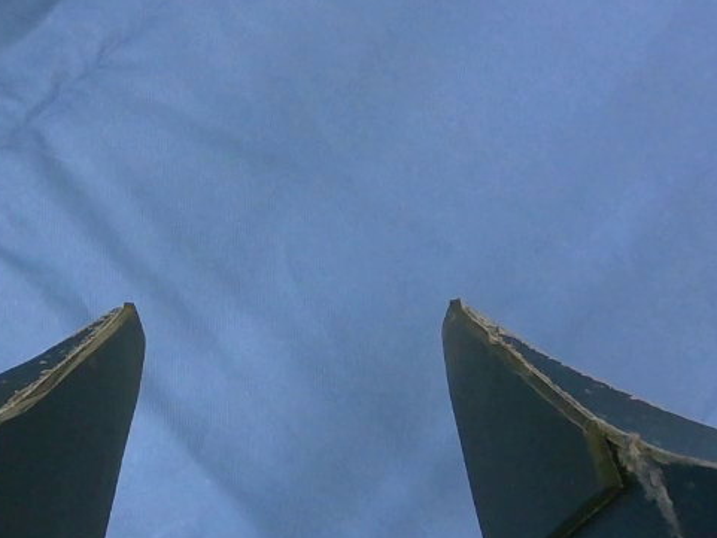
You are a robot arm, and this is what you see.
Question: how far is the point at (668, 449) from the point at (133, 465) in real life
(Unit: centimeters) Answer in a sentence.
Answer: The actual distance between the point at (133, 465) and the point at (668, 449) is close to 22.6 centimeters.

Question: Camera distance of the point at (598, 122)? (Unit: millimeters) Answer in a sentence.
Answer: The range from the camera to the point at (598, 122) is 305 millimeters.

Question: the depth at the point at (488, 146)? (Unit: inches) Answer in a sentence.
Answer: The estimated depth of the point at (488, 146) from the camera is 11.6 inches.

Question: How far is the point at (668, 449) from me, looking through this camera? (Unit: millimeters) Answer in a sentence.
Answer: Seen from the camera, the point at (668, 449) lies at a depth of 73 millimeters.

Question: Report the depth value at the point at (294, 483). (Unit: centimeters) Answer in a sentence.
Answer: The range from the camera to the point at (294, 483) is 26.4 centimeters.

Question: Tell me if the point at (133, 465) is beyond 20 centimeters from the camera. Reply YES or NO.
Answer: YES

